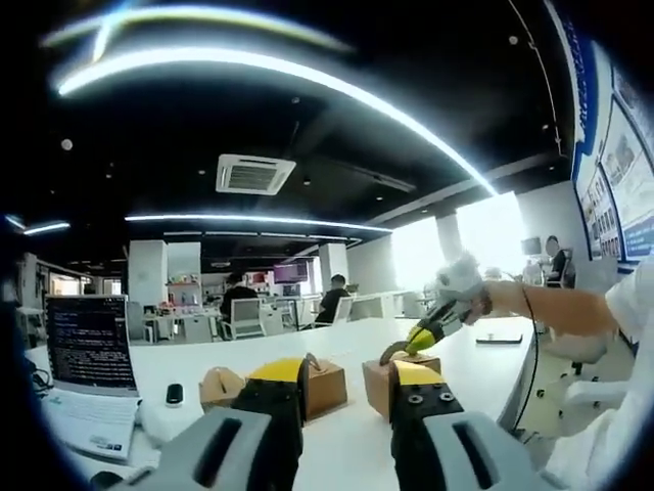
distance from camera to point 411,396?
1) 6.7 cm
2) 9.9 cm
1
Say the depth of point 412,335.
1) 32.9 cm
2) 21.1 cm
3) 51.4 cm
1
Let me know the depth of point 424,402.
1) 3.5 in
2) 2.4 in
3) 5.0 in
2
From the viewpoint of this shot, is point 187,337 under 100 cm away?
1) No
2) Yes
1
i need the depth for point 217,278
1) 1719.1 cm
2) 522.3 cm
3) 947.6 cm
2
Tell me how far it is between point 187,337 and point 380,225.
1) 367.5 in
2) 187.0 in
2
